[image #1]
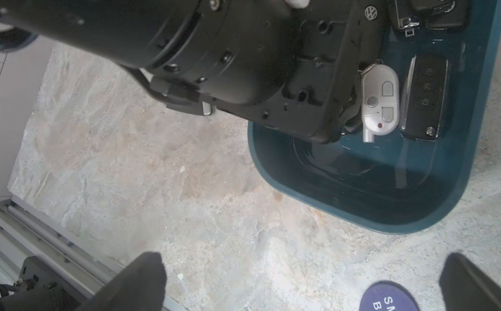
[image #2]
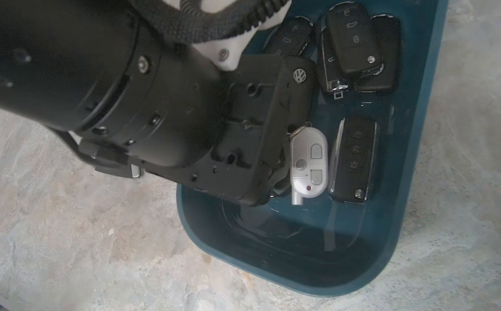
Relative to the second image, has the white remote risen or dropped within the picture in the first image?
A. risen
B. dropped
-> A. risen
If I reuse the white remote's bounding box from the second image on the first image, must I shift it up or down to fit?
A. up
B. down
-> A. up
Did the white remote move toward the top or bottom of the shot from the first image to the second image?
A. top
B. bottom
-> B. bottom
